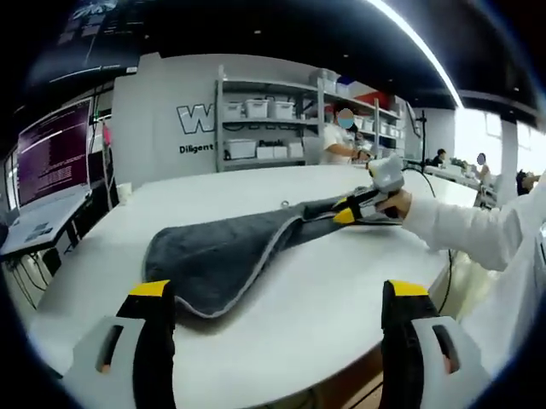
Operator: Work out how far the grey towel at (222, 256) is from the white tabletop at (307, 315). Measure in centimeters. Number only.
Robot: 16.1
Operator: Work out how far the spot at (212, 338) is from the spot at (339, 352). Measure in centimeters. Number only.
Robot: 13.5
Operator: Work out how far the spot at (267, 130) is from the spot at (393, 85). Measure in centimeters. Number only.
Robot: 381.9
Operator: Work out how far the spot at (200, 125) is from the spot at (292, 178). Measure in centimeters. Number only.
Robot: 222.1
Operator: Say the depth of the grey towel at (222, 256). Measure in centimeters. Number only.
Robot: 27.4
Operator: Which is nearest the camera out of the spot at (292, 178) and the spot at (200, 125)?
Robot: spot at (292, 178)
Operator: From the camera's viewpoint, is the white tabletop at (307, 315) closer in than the spot at (267, 130)?
Robot: yes
